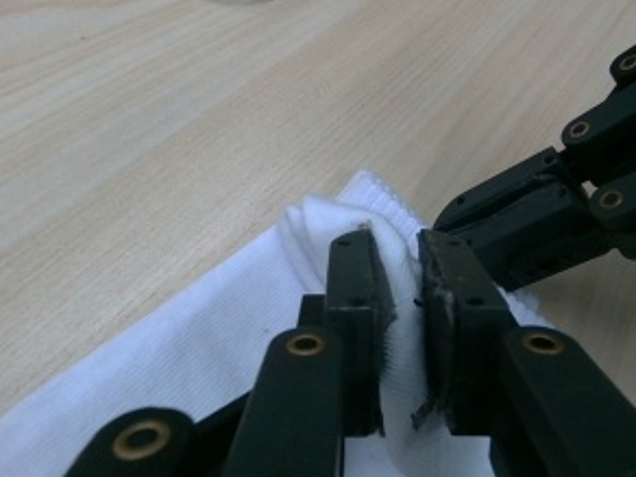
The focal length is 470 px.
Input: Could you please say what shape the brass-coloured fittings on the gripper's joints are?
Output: Round, like rings
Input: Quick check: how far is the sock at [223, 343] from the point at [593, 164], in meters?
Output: 0.104
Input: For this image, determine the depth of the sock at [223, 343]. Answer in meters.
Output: 0.114
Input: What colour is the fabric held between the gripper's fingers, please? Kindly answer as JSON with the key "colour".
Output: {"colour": "white"}
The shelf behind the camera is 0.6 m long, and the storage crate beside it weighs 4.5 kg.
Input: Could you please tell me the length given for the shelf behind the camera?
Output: 0.6 m
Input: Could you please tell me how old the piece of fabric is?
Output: I can't tell the fabric's age from this photo.
